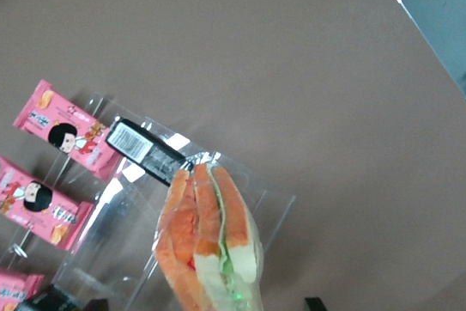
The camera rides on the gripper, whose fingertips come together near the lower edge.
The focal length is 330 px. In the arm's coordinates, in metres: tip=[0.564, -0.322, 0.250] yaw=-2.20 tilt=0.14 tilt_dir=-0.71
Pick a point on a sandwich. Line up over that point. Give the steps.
Sandwich: at (208, 255)
Spot straight below the gripper: (212, 285)
Gap right in the picture ≈ 0.000 m
Gap up in the picture ≈ 0.021 m
Picture right, in the arm's axes = (cos(yaw), sin(yaw)) = (cos(-2.20), sin(-2.20)) = (-0.589, -0.808)
Picture up, in the arm's axes = (-sin(yaw), cos(yaw)) = (0.808, -0.589)
Move = gap right · picture right + gap up · picture up = 0.000 · (-0.589, -0.808) + 0.021 · (0.808, -0.589) = (0.017, -0.012) m
New position = tip + move = (0.564, -0.322) + (0.017, -0.012) = (0.581, -0.334) m
Length of the move = √(0.017² + (-0.012)²) = 0.021 m
Lined up already (within 0.02 m)? 0.021 ≥ 0.02, so no
